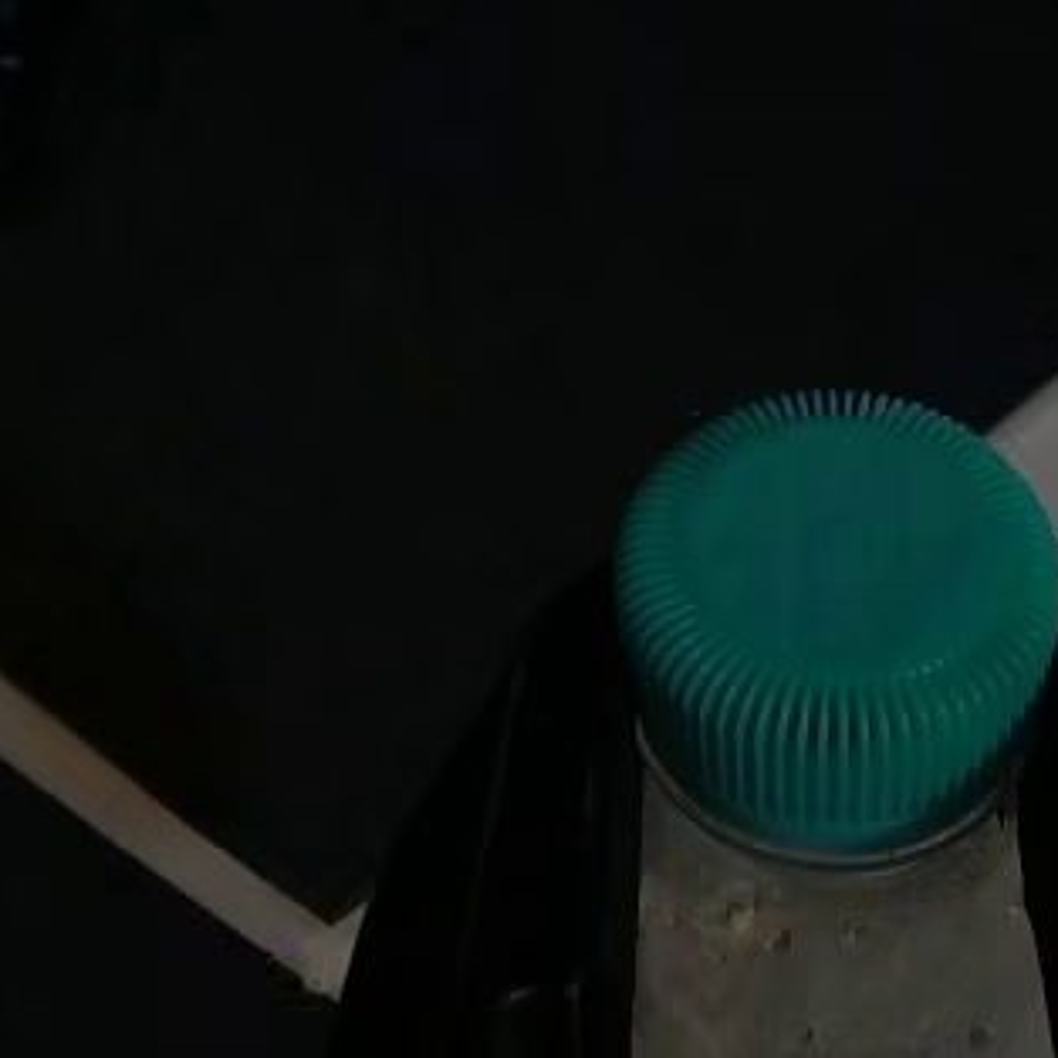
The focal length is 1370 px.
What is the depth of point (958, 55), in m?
0.571
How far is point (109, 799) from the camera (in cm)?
59.1
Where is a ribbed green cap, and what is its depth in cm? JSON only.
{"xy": [839, 572], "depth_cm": 8.6}
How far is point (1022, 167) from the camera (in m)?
0.589
